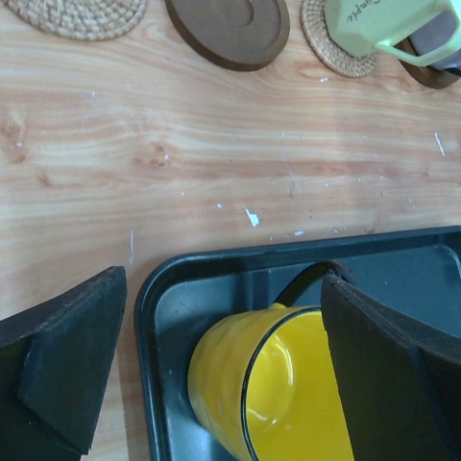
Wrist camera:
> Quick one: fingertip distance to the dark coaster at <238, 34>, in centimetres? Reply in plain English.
The Euclidean distance from the gripper fingertips to the dark coaster at <238, 34> is 23.7 cm.
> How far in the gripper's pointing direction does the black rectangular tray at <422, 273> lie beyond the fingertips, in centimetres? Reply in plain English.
Counting only the direction the gripper points, the black rectangular tray at <422, 273> is ahead of the jaw tips by 11.8 cm.
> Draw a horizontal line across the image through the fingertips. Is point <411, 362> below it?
Yes.
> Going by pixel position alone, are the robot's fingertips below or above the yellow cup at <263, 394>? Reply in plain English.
In the 2D image, the robot's fingertips are above the yellow cup at <263, 394>.
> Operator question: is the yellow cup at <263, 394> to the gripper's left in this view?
No
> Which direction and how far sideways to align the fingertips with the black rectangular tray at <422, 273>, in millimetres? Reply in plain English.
Measured sideways from the fingers, the position of the black rectangular tray at <422, 273> is 183 mm right.
